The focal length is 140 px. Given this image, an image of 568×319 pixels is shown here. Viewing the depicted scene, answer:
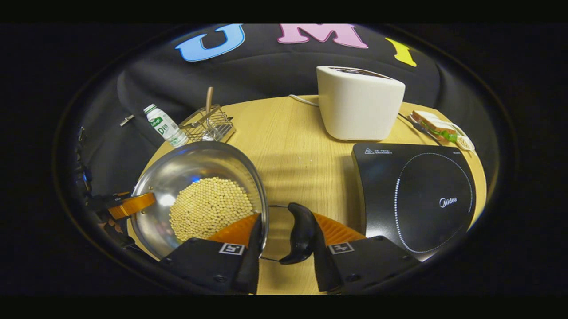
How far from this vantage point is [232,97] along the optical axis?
1.640ft

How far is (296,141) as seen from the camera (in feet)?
0.817

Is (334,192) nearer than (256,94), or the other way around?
(334,192)

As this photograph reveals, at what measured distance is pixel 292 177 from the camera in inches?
8.05

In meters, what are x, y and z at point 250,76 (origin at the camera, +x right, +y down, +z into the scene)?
(-0.142, -0.438, 0.399)

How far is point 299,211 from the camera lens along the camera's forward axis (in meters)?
0.123

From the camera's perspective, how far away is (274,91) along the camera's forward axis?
1.550 feet

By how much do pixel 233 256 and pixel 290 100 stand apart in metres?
0.454

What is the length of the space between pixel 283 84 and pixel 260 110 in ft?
0.703

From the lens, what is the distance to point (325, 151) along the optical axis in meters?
0.222

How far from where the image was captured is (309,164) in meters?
0.212

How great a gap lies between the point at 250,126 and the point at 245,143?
0.071 m

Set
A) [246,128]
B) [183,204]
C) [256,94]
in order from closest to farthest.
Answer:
[183,204] → [246,128] → [256,94]

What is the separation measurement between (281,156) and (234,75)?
497mm

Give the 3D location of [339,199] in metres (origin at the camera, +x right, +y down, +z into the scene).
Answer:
(0.075, 0.046, 0.169)

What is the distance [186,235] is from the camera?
14.6cm

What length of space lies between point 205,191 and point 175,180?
0.261 ft

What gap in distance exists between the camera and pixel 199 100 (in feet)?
1.586

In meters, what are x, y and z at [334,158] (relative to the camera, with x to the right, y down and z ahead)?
(0.083, -0.021, 0.209)

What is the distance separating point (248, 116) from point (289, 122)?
0.490ft

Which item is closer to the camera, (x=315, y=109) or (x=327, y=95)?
(x=327, y=95)

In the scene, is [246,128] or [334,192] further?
[246,128]

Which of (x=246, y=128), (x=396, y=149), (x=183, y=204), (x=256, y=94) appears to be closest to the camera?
(x=396, y=149)
